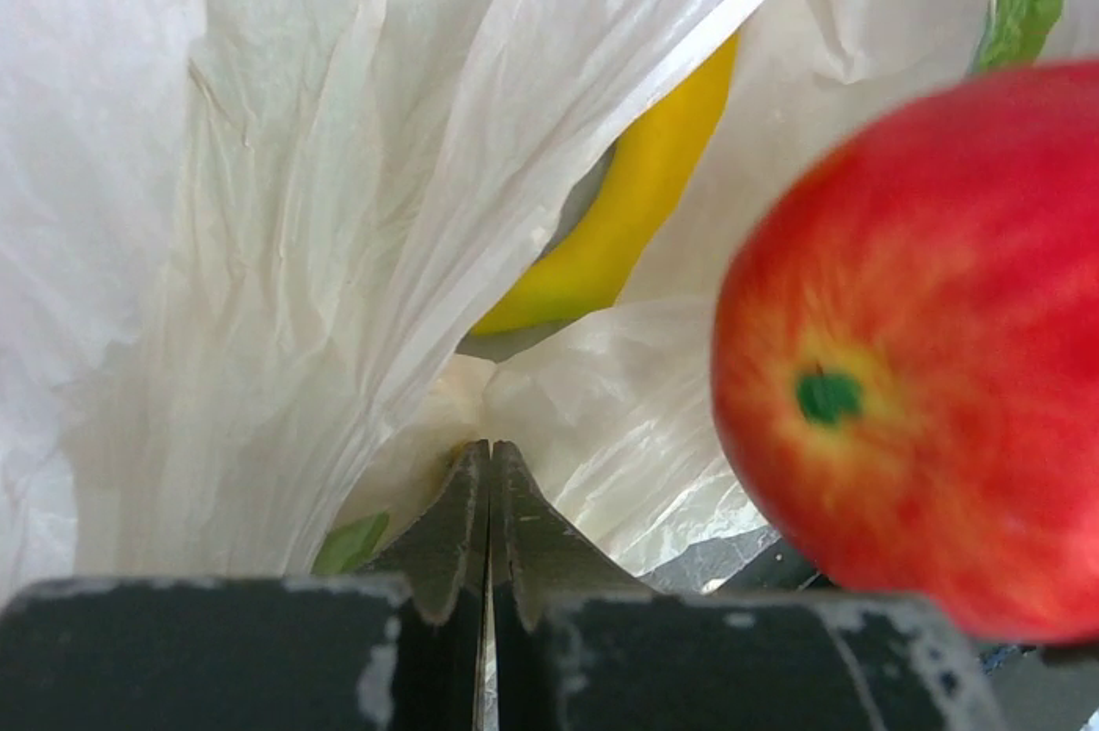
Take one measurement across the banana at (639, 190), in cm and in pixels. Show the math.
Actual size ≈ 7.7 cm
Opposite edges: (536, 324), (731, 71)
Size in the image = √((731 − 536)² + (324 − 71)²) = 319 px
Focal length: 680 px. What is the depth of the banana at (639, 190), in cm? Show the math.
Depth = focal length × actual size ÷ size in the image = 680 × 7.7 ÷ 319 = 16.4 cm
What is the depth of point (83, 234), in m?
0.150
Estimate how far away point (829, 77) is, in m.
0.161
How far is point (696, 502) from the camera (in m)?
0.158
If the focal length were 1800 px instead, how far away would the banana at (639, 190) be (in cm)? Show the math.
Depth = focal length × actual size ÷ size in the image = 1800 × 7.7 ÷ 319 = 43.4 cm
